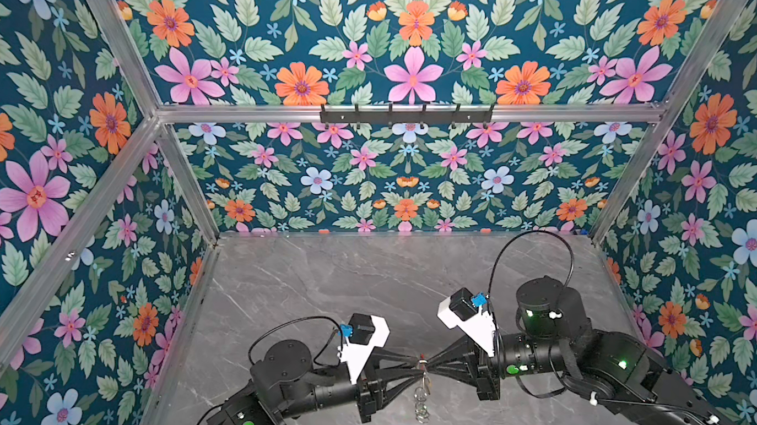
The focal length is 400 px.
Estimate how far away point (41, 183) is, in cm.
66.7
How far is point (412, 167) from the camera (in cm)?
109.4
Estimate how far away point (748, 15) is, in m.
0.76
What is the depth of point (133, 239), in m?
0.91
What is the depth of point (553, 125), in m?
0.99
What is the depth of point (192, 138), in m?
1.02
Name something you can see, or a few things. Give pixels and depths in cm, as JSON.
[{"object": "black hook rail", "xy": [357, 118], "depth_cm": 93.5}]
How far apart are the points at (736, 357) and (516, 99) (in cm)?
70.4
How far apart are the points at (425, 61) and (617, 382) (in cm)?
73.5
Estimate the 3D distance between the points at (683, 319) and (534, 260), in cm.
38.2
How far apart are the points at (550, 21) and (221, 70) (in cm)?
69.6
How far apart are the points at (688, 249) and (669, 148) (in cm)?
25.2
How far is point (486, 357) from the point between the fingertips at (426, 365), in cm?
10.8
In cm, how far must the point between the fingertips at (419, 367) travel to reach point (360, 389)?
11.0
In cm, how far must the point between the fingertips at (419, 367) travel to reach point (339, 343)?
14.1
